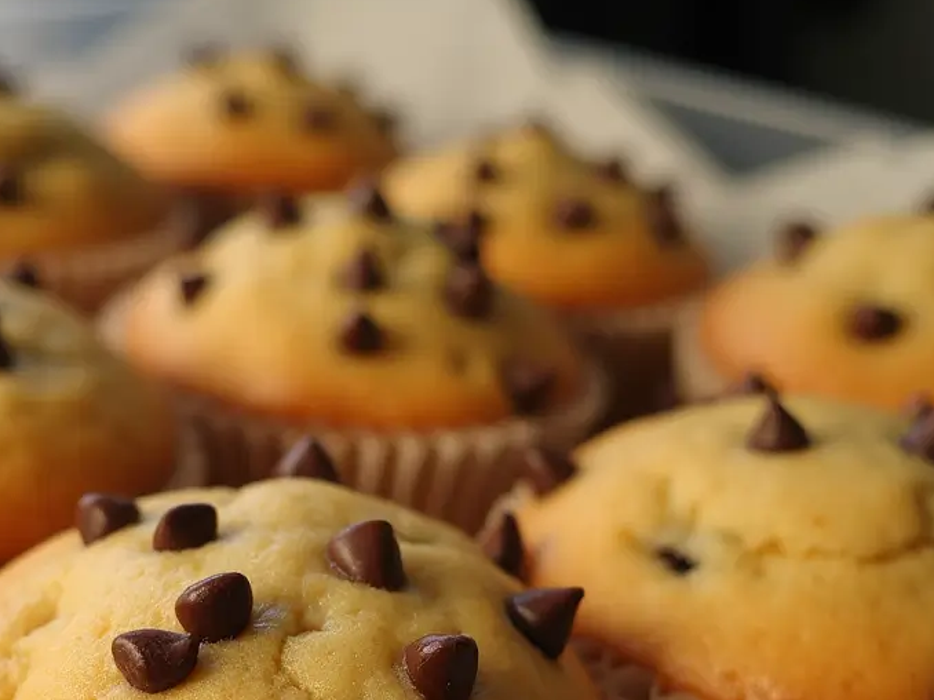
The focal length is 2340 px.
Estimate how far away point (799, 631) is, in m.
0.250
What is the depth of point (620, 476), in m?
0.271
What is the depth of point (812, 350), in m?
0.319
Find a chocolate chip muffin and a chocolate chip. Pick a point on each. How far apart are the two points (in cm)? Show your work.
Chocolate chip muffin: pixel (357, 353), depth ≈ 31.1 cm
Chocolate chip: pixel (156, 657), depth ≈ 21.7 cm
Gap in the image plane ≈ 4.4 cm
Depth gap = 31.1 − 21.7 = 9.4 cm
Straight-line distance = √(gap in the image plane² + depth gap²) = √(4.4² + 9.4²) = 10.4 cm
